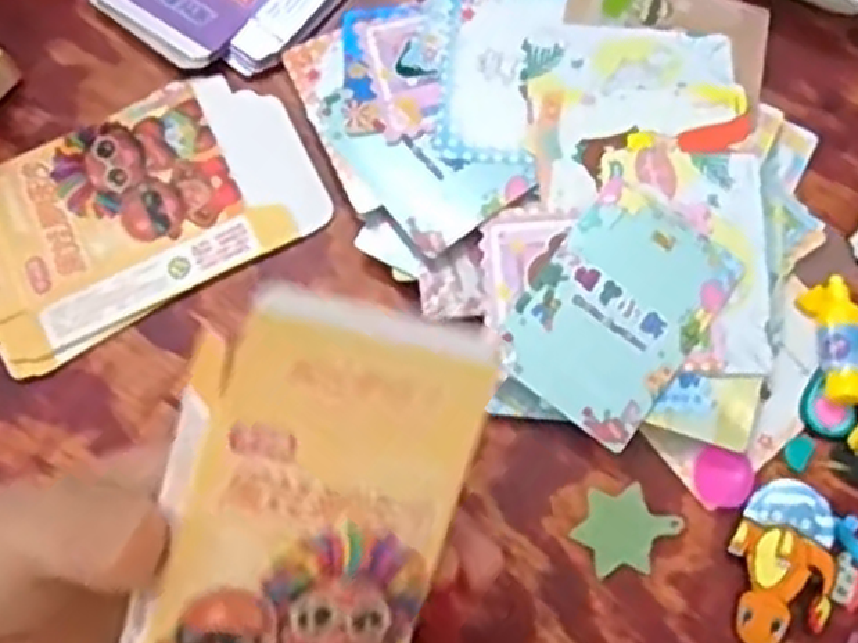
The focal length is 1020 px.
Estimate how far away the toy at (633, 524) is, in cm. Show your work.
Edges: (582, 518), (650, 573)
Real span ≈ 3.1 cm
Span in pixels = √((650 − 582)² + (573 − 518)²) = 87 px
Distance = focal length × real span ÷ span in pixels = 1020 × 3.1 ÷ 87 = 36.3 cm
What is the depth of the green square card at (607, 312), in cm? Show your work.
Edges: (679, 213), (545, 403)
Real span ≈ 8.7 cm
Span in pixels = √((679 − 545)² + (403 − 213)²) = 232 px
Distance = focal length × real span ÷ span in pixels = 1020 × 8.7 ÷ 232 = 38.2 cm
